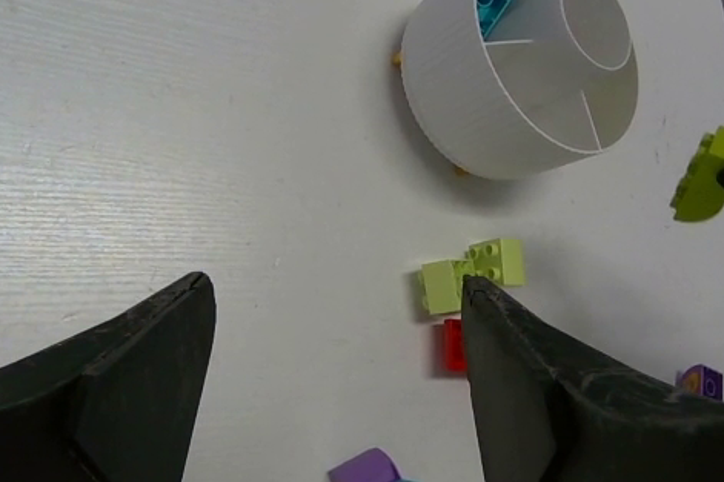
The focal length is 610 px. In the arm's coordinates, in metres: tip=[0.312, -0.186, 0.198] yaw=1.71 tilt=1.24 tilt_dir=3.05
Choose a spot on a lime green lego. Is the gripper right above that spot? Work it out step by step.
Lime green lego: pixel (698, 200)
Going straight down, the gripper lands at: (145, 343)
Offset right in the image ≈ 0.242 m
Offset up in the image ≈ 0.075 m
Image right, in the arm's axes = (cos(yaw), sin(yaw)) = (cos(1.71), sin(1.71)) = (-0.139, 0.990)
Image up, in the arm's axes = (-sin(yaw), cos(yaw)) = (-0.990, -0.139)
Move = offset right × image right + offset up × image up = 0.242 × (-0.139, 0.990) + 0.075 × (-0.990, -0.139) = (-0.108, 0.229) m
Target = tip + move = (0.312, -0.186) + (-0.108, 0.229) = (0.204, 0.043) m
Length of the move = √((-0.108)² + 0.229²) = 0.253 m
Lined up (within 0.02 m)? 0.253 ≥ 0.02, so no
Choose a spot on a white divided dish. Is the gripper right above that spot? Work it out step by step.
White divided dish: pixel (531, 99)
Going straight down, the gripper lands at: (145, 343)
Offset right in the image ≈ 0.204 m
Offset up in the image ≈ 0.157 m
Image right, in the arm's axes = (cos(yaw), sin(yaw)) = (cos(1.71), sin(1.71)) = (-0.139, 0.990)
Image up, in the arm's axes = (-sin(yaw), cos(yaw)) = (-0.990, -0.139)
Move = offset right × image right + offset up × image up = 0.204 × (-0.139, 0.990) + 0.157 × (-0.990, -0.139) = (-0.184, 0.180) m
Target = tip + move = (0.312, -0.186) + (-0.184, 0.180) = (0.128, -0.006) m
Length of the move = √((-0.184)² + 0.180²) = 0.257 m
Lined up (within 0.02 m)? 0.257 ≥ 0.02, so no
